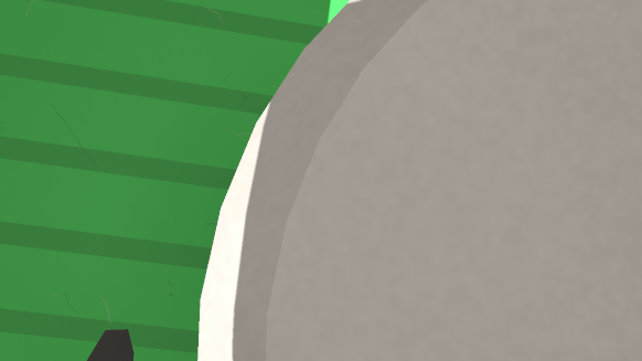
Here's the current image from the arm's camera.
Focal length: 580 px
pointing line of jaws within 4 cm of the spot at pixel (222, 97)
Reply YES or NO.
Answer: NO
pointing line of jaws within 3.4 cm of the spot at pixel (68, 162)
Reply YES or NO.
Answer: NO
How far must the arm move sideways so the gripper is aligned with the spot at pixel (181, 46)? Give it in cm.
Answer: It's 4.7 cm left.
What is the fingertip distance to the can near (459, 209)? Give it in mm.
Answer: roughly 105 mm
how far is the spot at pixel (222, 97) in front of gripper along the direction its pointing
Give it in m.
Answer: Approximately 0.051 m.
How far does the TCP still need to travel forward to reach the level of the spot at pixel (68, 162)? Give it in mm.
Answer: About 37 mm.
